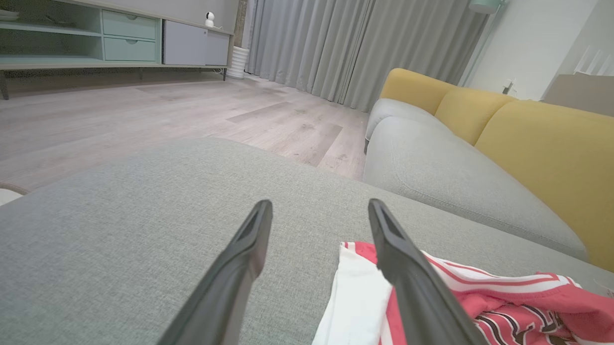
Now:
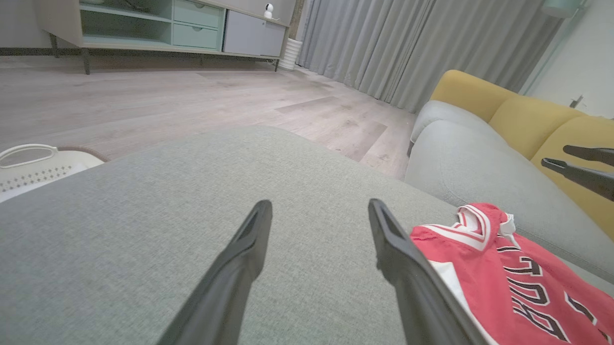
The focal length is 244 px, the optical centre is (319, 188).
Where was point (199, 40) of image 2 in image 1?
[135, 53]
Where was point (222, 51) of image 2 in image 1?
[162, 63]
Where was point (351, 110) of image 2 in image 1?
[306, 114]
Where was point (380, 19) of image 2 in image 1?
[324, 23]
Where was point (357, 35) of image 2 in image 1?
[303, 40]
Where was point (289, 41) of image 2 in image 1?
[234, 49]
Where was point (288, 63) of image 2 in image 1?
[236, 71]
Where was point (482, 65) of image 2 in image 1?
[423, 62]
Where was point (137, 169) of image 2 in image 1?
[49, 202]
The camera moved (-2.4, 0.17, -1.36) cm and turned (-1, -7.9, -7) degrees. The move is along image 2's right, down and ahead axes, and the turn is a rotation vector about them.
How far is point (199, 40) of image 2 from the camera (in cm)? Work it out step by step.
Match in image 1: (135, 53)
Lens distortion: too large to triangulate
Depth: about 175.8 cm
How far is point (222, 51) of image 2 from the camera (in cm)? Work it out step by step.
Match in image 1: (162, 63)
Lens distortion: small
Corrected for the turn = (162, 63) rotated by (1, 7.9, 7) degrees = (220, 51)
Parallax in x = 220 - 222 = -2 px, too small to triangulate
Depth: about 198.0 cm
